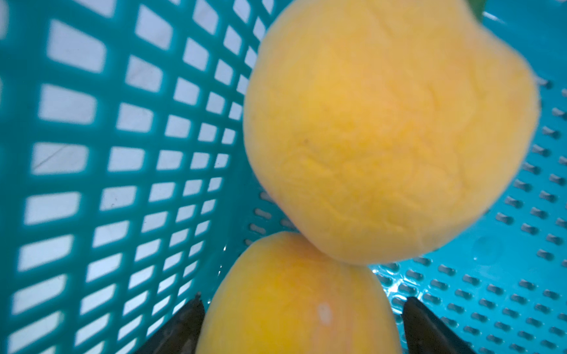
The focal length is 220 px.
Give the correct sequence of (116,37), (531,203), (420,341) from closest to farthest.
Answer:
1. (116,37)
2. (420,341)
3. (531,203)

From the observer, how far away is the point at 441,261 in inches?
4.55

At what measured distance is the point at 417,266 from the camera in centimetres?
11.8

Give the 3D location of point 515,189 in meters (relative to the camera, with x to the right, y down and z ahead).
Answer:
(0.120, 0.006, 0.106)

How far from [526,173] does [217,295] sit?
0.15 meters

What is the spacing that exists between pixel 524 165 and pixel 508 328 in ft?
0.29

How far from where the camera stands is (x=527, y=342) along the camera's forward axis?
11.8cm

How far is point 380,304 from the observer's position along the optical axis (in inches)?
2.89

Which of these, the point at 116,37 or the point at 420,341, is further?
the point at 420,341

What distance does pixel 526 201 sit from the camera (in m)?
0.10

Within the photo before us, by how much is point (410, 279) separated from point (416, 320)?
0.05 metres

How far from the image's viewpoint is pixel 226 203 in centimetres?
11.4

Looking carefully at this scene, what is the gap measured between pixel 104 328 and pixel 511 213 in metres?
0.18

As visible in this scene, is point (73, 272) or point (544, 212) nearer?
point (73, 272)

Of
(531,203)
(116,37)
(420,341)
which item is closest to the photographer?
(116,37)

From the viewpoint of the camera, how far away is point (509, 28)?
0.09 m

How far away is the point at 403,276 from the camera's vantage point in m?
0.12

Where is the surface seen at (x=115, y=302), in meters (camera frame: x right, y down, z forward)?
(-0.056, 0.040, 0.077)

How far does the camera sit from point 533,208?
10.8 cm

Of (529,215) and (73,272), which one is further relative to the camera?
(529,215)

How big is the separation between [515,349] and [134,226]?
20.8 cm

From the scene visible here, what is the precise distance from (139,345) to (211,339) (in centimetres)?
5.1

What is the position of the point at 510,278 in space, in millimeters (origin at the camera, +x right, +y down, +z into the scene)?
(126, 53, 113)
